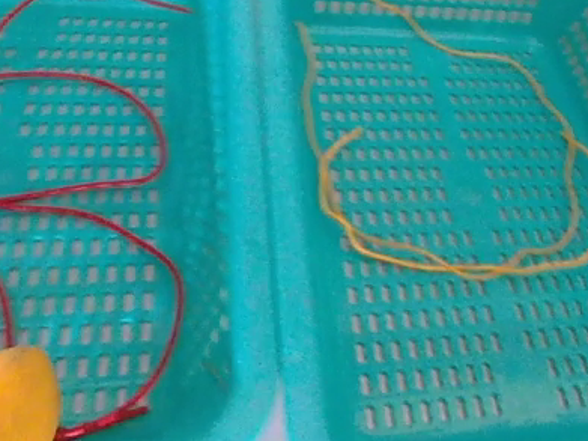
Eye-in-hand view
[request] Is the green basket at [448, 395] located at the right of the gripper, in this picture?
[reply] Yes
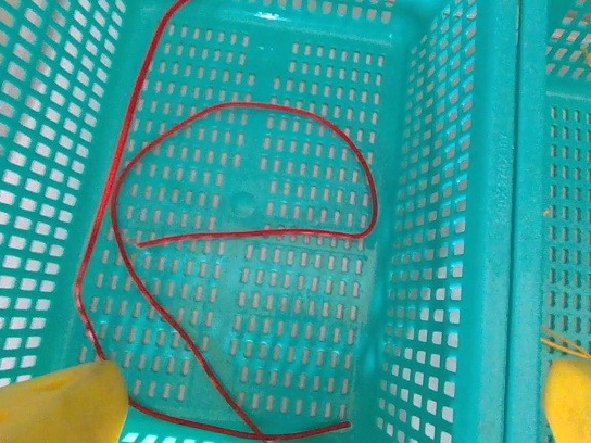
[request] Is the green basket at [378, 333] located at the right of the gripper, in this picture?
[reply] Yes
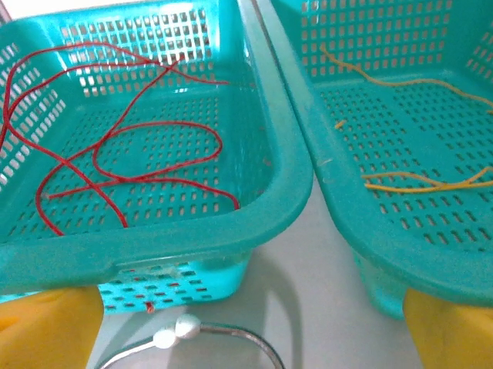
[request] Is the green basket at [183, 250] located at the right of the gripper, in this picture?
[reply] No
